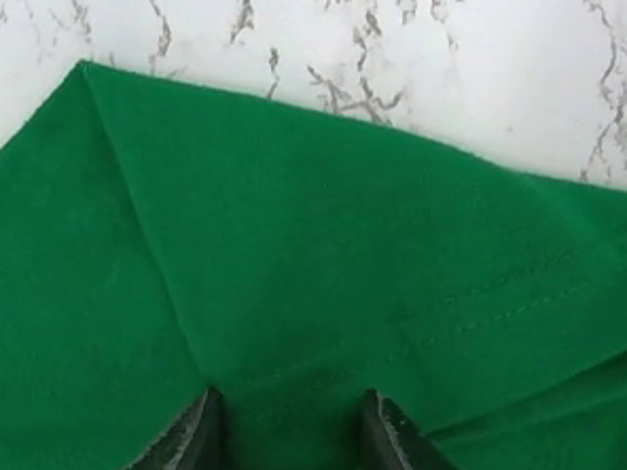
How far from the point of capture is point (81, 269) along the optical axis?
15.2 cm

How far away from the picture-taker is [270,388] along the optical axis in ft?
0.489

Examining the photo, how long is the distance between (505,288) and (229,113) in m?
0.061

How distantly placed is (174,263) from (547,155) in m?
0.075

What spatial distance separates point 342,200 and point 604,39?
0.207ft

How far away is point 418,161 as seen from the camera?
0.158 metres

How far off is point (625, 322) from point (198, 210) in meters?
0.081

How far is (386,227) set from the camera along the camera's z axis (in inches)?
6.14

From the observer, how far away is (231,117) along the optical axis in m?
0.159

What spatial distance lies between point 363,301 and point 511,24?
2.50 inches

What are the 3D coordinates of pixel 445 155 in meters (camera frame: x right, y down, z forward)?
(0.025, -0.015, 0.159)

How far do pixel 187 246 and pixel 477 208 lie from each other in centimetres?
5.5

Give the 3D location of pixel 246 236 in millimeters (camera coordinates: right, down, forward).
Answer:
(-12, 0, 154)

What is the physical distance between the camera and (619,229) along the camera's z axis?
0.158 m

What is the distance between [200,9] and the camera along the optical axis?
0.544ft

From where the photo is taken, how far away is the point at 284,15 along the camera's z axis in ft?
0.546

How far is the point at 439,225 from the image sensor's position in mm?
156

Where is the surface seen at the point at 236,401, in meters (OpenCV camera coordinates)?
(-0.014, 0.030, 0.149)
